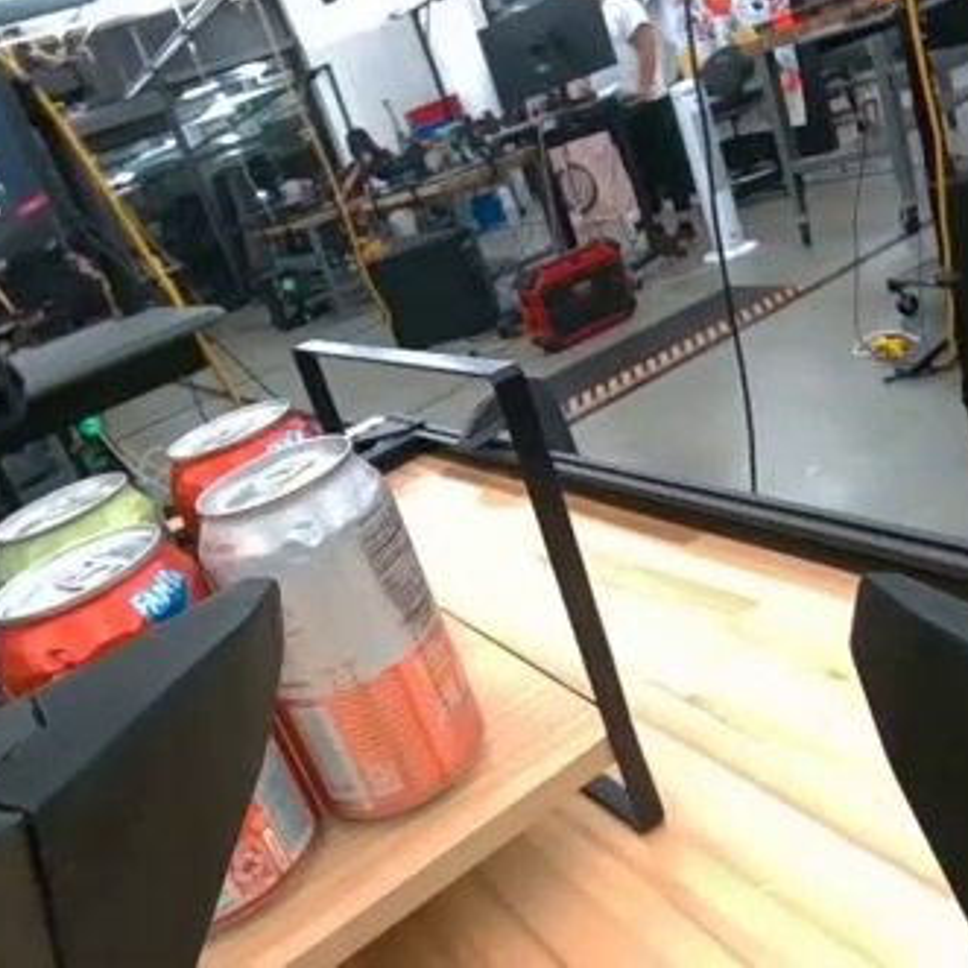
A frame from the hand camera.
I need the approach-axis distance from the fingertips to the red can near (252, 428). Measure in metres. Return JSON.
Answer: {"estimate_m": 0.269}
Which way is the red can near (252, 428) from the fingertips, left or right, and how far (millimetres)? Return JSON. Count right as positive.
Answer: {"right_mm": -108}
